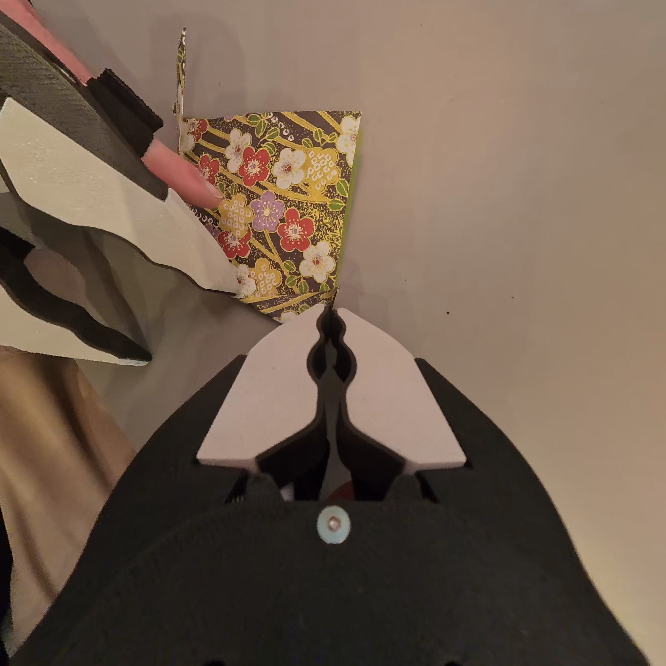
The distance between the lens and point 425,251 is 14 cm.
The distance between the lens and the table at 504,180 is 13 cm.
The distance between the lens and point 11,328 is 11 cm.
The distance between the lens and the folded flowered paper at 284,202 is 15 cm.
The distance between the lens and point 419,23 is 14 cm.
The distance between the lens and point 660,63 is 12 cm.
